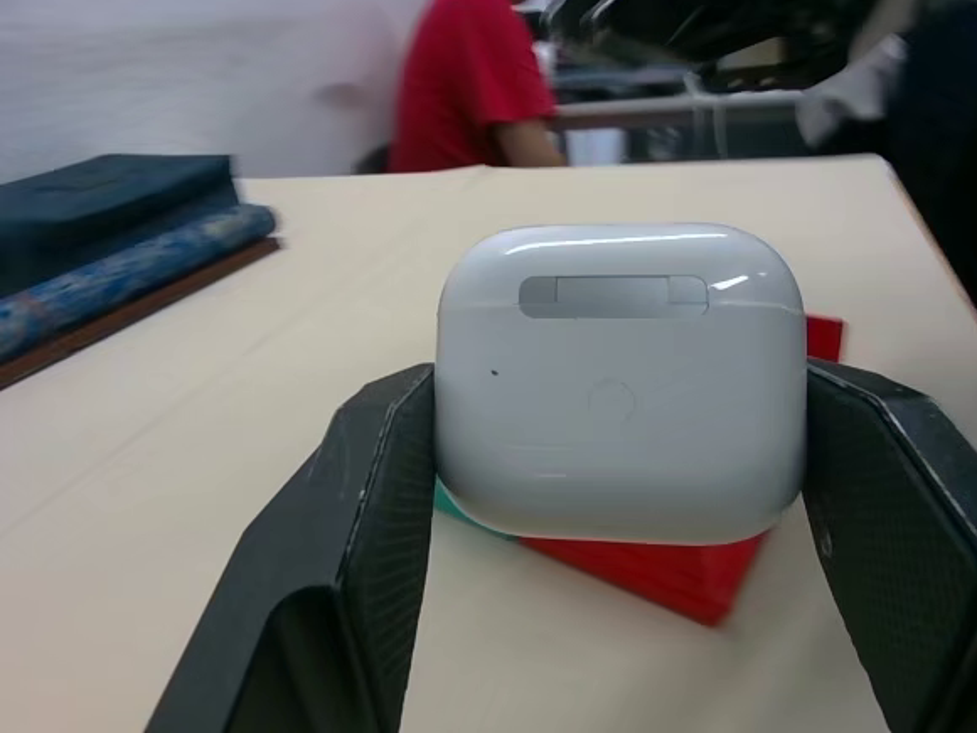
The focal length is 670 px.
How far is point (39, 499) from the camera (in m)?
0.29
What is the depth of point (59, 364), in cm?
42.3
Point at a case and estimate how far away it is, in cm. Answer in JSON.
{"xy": [619, 379], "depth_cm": 8.9}
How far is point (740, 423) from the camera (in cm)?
8.5
